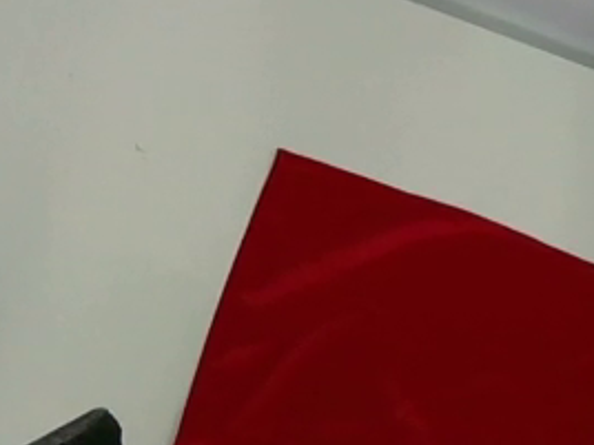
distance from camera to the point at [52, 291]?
about 0.549 metres
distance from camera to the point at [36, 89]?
about 0.619 metres
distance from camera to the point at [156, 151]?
about 0.618 metres
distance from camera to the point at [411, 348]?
about 0.591 metres
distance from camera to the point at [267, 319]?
about 0.576 metres
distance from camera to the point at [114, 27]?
about 0.662 metres
